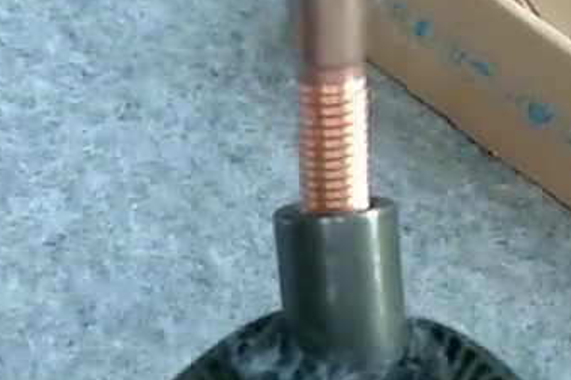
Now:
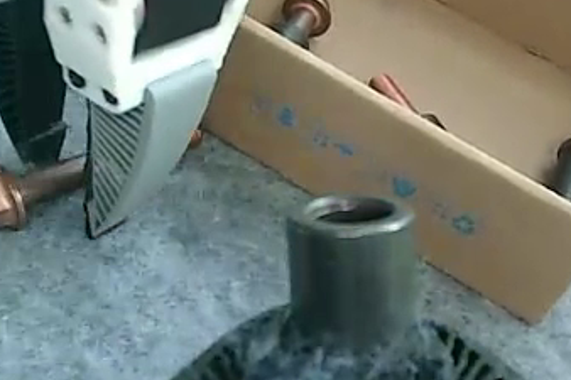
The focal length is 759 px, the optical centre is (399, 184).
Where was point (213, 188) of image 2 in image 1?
hidden
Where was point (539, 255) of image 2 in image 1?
out of view
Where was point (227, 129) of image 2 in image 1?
hidden
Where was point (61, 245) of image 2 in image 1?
[188, 140]
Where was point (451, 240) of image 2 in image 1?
out of view
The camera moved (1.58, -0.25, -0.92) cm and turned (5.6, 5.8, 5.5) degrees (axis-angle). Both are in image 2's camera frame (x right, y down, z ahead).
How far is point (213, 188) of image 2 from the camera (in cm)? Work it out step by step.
Match in image 1: hidden, so can't triangulate
Depth by eye: about 25.6 cm
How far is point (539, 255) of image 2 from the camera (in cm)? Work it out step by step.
Match in image 1: out of view, so can't triangulate
Depth by eye: about 23.2 cm
